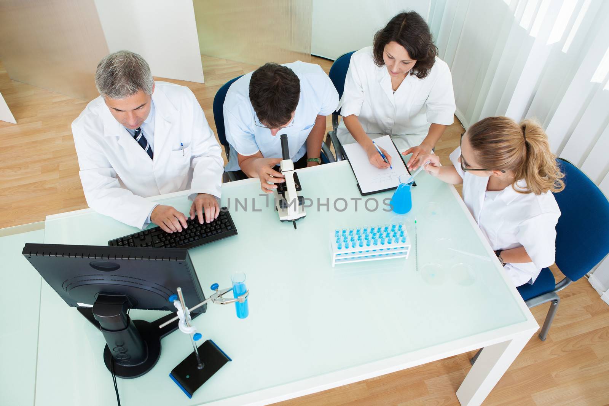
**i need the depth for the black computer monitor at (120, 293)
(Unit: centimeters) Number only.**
143.7

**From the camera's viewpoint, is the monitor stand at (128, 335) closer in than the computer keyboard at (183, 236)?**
yes

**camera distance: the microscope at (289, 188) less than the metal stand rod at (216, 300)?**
no

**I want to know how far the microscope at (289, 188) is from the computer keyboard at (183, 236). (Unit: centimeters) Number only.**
36.3

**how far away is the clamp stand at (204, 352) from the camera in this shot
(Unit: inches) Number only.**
60.2

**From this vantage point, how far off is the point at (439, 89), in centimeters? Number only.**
227.1

